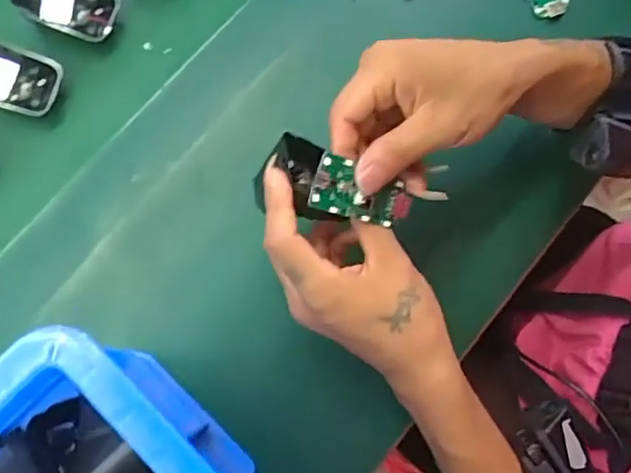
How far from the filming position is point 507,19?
1.573 ft

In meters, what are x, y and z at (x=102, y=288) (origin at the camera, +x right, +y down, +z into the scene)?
(-0.155, 0.038, 0.431)

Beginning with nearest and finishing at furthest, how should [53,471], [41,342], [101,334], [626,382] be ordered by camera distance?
[41,342], [53,471], [101,334], [626,382]

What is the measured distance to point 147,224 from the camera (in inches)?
17.46

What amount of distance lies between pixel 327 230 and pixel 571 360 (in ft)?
0.819

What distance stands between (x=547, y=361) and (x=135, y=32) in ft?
1.458

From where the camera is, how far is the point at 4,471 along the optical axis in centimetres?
27.6

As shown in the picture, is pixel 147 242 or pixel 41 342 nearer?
pixel 41 342

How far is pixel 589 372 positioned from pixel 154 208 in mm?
370

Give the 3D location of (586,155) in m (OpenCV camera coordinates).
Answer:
(0.168, -0.050, 0.369)

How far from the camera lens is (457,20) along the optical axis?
0.478 meters

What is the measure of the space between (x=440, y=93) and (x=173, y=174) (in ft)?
0.698

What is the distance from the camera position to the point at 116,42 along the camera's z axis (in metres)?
0.460

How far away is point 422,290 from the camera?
0.350m

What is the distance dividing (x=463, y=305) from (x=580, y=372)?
0.437 feet

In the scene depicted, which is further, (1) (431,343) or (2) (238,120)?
(2) (238,120)

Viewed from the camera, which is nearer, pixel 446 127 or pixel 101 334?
pixel 446 127

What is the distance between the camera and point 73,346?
272 mm

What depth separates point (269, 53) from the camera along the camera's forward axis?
0.449 m

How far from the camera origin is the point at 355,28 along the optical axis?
18.50 inches

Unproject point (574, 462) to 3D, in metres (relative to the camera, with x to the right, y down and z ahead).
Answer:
(0.164, 0.143, 0.377)

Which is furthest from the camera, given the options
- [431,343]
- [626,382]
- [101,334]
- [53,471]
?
[626,382]

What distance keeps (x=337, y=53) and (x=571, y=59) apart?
0.584ft
